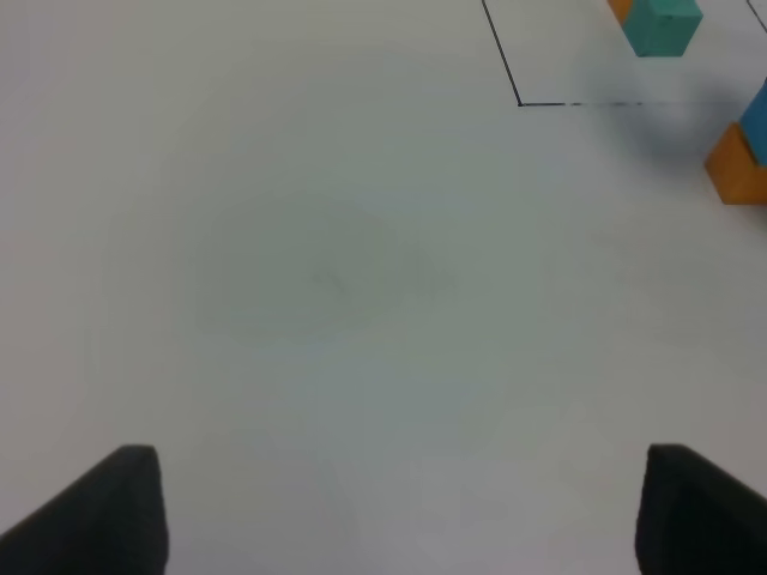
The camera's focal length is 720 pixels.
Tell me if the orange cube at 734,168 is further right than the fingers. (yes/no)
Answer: yes
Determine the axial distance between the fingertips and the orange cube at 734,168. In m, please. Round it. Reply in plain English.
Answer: I'd say 0.37 m.
